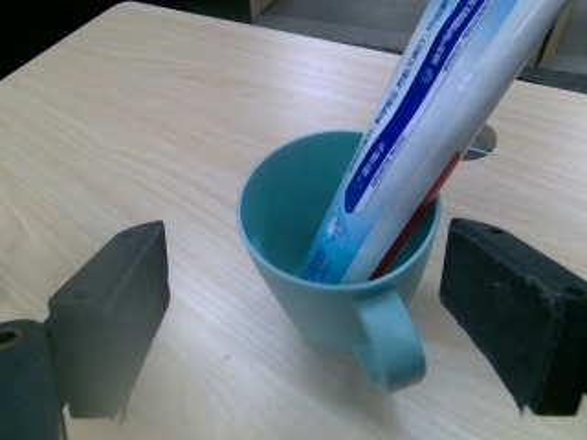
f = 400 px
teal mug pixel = (323, 303)
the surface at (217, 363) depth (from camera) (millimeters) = 240
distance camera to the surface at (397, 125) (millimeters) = 153
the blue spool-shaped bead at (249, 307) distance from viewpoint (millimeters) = not found
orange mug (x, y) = not found
